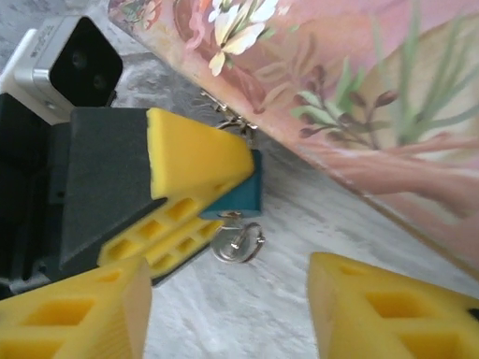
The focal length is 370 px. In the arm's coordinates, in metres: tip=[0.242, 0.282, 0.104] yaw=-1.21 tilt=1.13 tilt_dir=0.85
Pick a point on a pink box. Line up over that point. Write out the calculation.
Pink box: pixel (373, 50)
Where the gripper would land: (248, 275)
Gap right in the picture ~ 0.046 m
Gap up in the picture ~ 0.048 m
Picture right, in the arm's axes = (cos(yaw), sin(yaw)) = (cos(-1.21), sin(-1.21)) = (0.353, -0.936)
Picture up, in the arm's axes = (-sin(yaw), cos(yaw)) = (0.936, 0.353)
Move = gap right * picture right + gap up * picture up = 0.046 * (0.353, -0.936) + 0.048 * (0.936, 0.353) = (0.061, -0.026) m
Target = tip + move = (0.242, 0.282) + (0.061, -0.026) = (0.303, 0.256) m
Distance to move = sqrt(0.061**2 + (-0.026)**2) = 0.066 m
Lined up to begin with (within 0.02 m)? 0.066 >= 0.02, so no
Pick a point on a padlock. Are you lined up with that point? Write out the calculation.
Padlock: pixel (239, 192)
Where the gripper would land: (248, 275)
Gap right in the picture ~ -0.016 m
Gap up in the picture ~ 0.029 m
Picture right, in the arm's axes = (cos(yaw), sin(yaw)) = (cos(-1.21), sin(-1.21)) = (0.353, -0.936)
Picture up, in the arm's axes = (-sin(yaw), cos(yaw)) = (0.936, 0.353)
Move = gap right * picture right + gap up * picture up = -0.016 * (0.353, -0.936) + 0.029 * (0.936, 0.353) = (0.021, 0.025) m
Target = tip + move = (0.242, 0.282) + (0.021, 0.025) = (0.263, 0.307) m
Distance to move = sqrt(0.021**2 + 0.025**2) = 0.033 m
Lined up (within 0.02 m)? 0.033 >= 0.02, so no
